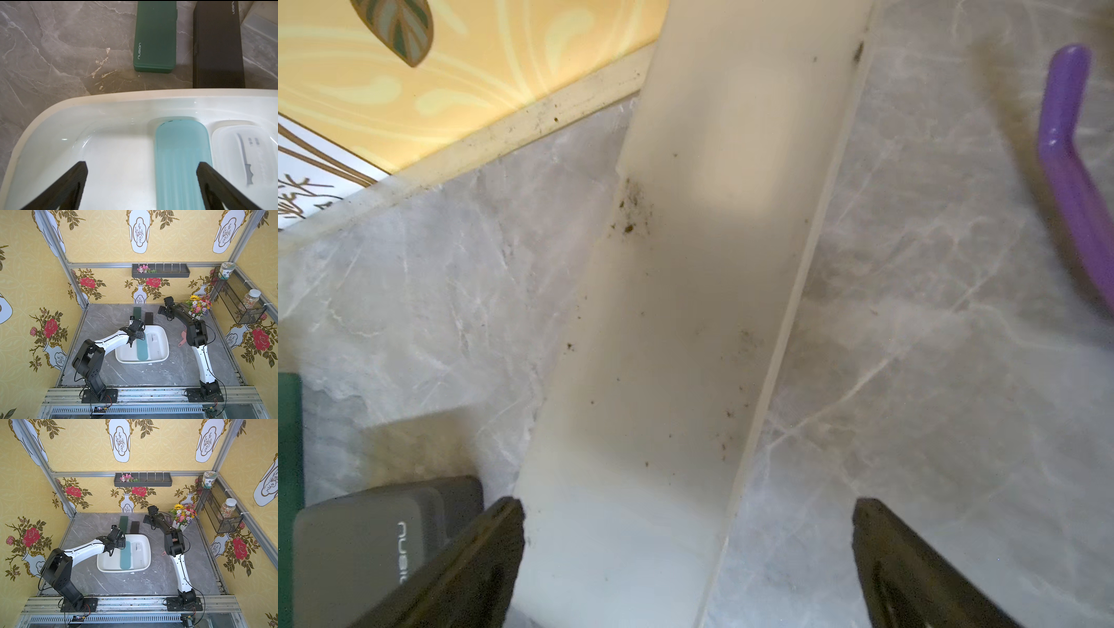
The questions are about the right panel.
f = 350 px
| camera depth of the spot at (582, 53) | 0.167 m |
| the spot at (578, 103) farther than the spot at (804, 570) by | 0.051 m |
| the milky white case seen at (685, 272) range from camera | 0.116 m |
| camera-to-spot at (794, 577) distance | 0.118 m |
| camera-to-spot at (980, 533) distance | 0.110 m |
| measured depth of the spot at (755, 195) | 0.114 m |
